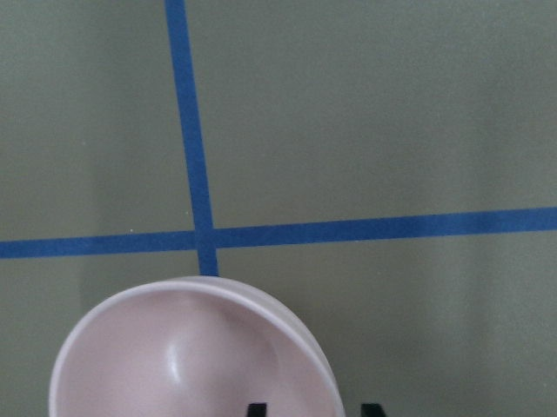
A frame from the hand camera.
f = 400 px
point (193,249) depth estimate (inches) ... 8.0
point (441,68) z distance from camera (inches) ... 6.8
3D distance between point (80,154) and point (441,68) (inches) ... 7.1
lens-to-point (172,367) distance (inches) ... 7.9
real distance point (127,201) to point (533,124) (inches) ... 7.5
point (127,201) distance from lens (inches) ... 8.1
point (80,154) depth estimate (inches) ... 8.2
